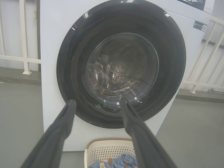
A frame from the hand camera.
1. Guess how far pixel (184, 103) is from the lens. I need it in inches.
56.8 in.
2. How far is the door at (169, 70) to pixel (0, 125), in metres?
0.931 m.
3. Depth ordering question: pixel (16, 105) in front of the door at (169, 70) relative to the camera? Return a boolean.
False
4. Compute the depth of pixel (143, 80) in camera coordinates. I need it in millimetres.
518 mm.
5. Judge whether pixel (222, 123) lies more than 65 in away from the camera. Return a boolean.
False
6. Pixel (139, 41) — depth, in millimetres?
420 mm.
